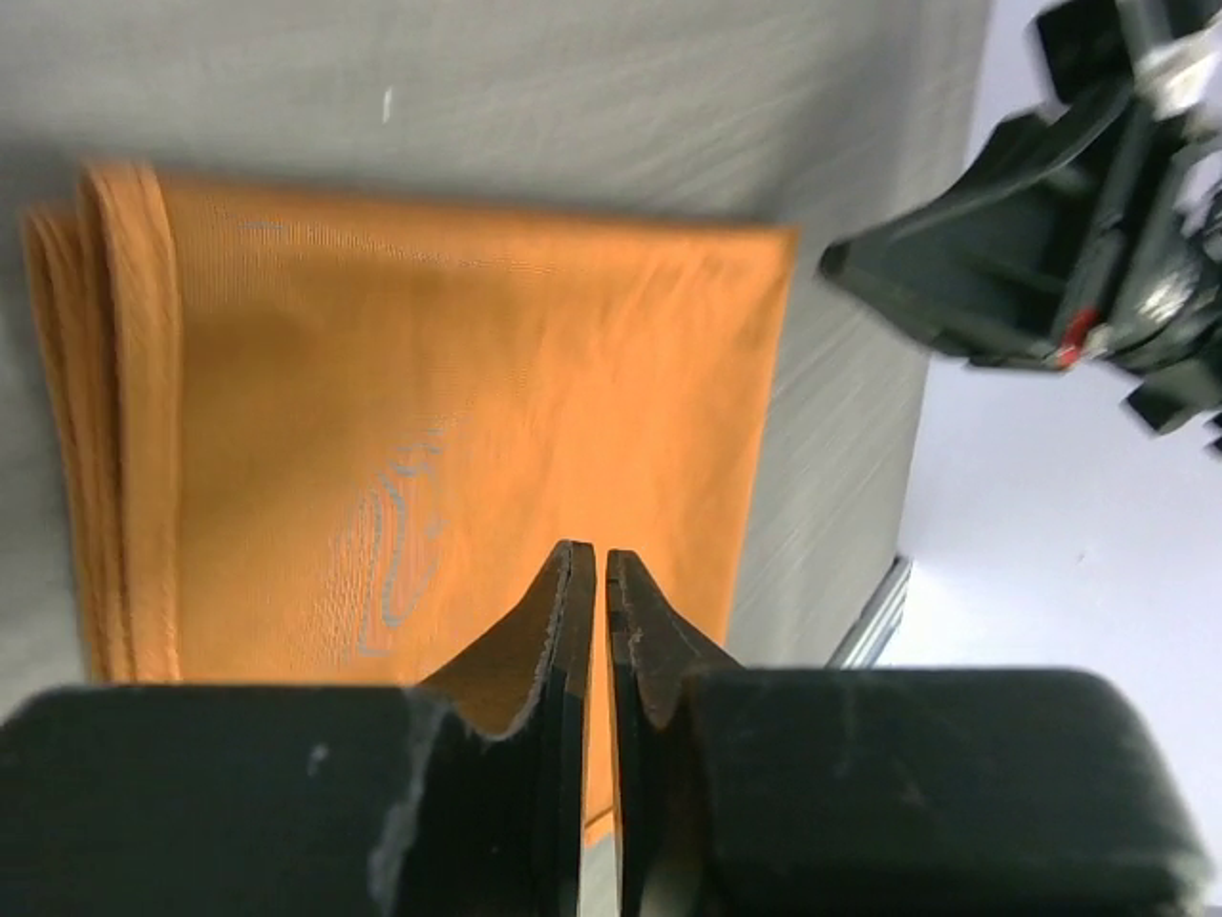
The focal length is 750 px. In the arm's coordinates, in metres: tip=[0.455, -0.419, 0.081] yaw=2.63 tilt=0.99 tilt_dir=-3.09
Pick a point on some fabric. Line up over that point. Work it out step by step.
Fabric: at (340, 411)
Where the gripper would land: (410, 480)
Gap right in the picture ≈ -0.016 m
Gap up in the picture ≈ 0.022 m
Picture right, in the arm's axes = (cos(yaw), sin(yaw)) = (cos(2.63), sin(2.63)) = (-0.872, 0.490)
Picture up, in the arm's axes = (-sin(yaw), cos(yaw)) = (-0.490, -0.872)
Move = gap right · picture right + gap up · picture up = -0.016 · (-0.872, 0.490) + 0.022 · (-0.490, -0.872) = (0.003, -0.027) m
Goal = tip + move = (0.455, -0.419) + (0.003, -0.027) = (0.458, -0.446) m
Distance to move = √(0.003² + (-0.027)²) = 0.027 m
Lined up already (within 0.02 m)? 0.027 ≥ 0.02, so no
